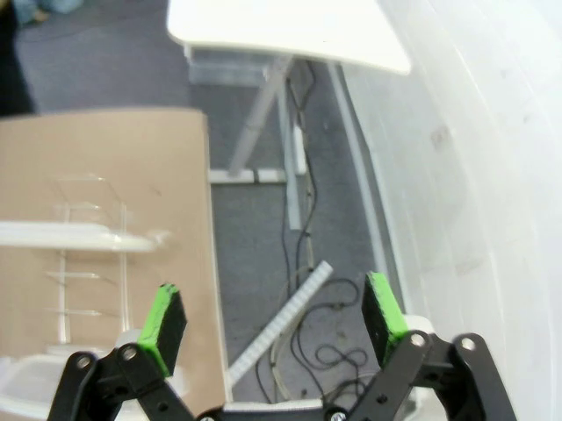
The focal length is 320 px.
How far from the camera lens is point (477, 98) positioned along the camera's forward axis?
0.858 m

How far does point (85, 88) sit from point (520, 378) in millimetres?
2257

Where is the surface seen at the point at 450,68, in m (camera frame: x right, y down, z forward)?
(0.590, -0.522, 0.940)

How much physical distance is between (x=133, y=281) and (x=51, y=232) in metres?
0.168

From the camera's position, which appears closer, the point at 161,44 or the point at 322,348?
the point at 322,348

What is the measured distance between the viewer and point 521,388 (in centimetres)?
69.4

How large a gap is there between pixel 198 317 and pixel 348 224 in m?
1.332

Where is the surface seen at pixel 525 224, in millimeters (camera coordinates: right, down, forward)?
(699, 26, 738)

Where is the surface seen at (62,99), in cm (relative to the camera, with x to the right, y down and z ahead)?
(-115.7, -60.7, 130.0)

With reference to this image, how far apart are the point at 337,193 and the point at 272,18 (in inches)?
44.48

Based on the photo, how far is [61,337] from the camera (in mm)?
321

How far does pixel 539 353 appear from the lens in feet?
2.142

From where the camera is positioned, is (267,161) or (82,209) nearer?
(82,209)

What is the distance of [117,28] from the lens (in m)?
1.574

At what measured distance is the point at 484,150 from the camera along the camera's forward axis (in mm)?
866

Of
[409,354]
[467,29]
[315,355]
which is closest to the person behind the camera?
[409,354]

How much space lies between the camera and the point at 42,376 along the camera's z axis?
0.289m

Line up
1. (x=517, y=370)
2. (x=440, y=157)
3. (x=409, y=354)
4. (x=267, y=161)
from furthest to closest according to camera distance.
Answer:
(x=267, y=161)
(x=440, y=157)
(x=517, y=370)
(x=409, y=354)

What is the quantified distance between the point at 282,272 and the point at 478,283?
2.728ft

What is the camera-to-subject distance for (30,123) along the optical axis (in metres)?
0.397

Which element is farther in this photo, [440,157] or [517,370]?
[440,157]

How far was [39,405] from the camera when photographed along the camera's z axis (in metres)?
0.271

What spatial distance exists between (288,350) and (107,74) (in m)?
1.692
